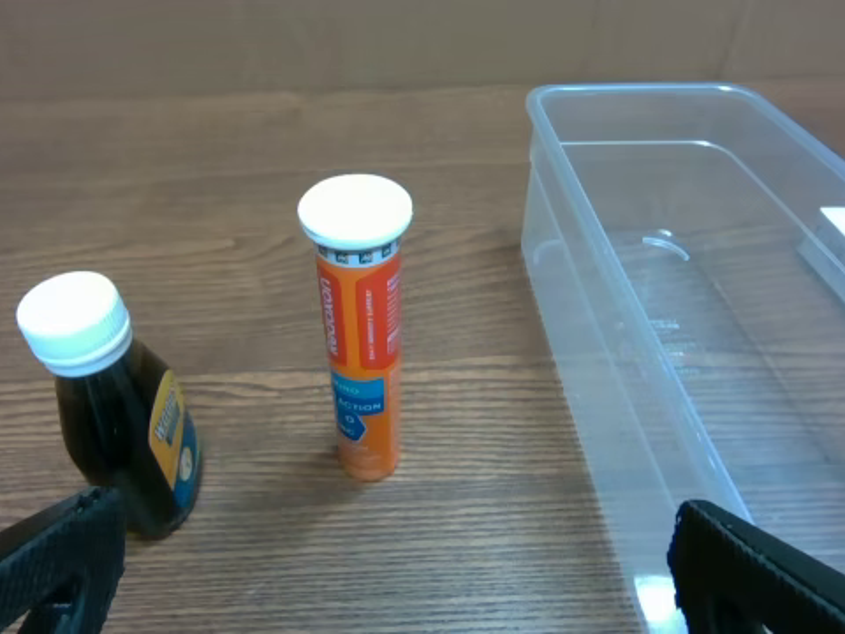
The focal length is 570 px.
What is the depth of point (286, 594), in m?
0.219
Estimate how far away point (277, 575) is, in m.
0.225
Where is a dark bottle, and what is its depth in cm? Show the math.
Position in the image: (131, 434)
Edge pixels: (61, 425), (174, 380)
Size in the image = sqrt((174 - 61)^2 + (425 - 380)^2) = 122 px
Real size ≈ 4.2 cm
Depth = focal length * real size / size in the image = 570 * 4.2 / 122 = 19.6 cm
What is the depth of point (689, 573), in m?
0.090
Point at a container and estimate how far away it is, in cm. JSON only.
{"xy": [749, 411], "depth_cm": 28.2}
